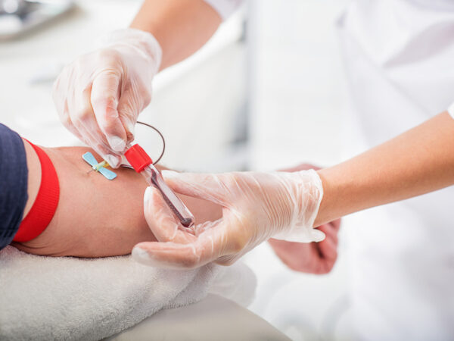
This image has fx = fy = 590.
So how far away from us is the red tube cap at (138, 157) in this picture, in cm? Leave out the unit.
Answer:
45.2
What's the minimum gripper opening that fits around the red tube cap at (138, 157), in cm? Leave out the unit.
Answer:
1.5
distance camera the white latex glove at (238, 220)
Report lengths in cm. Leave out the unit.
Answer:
44.4
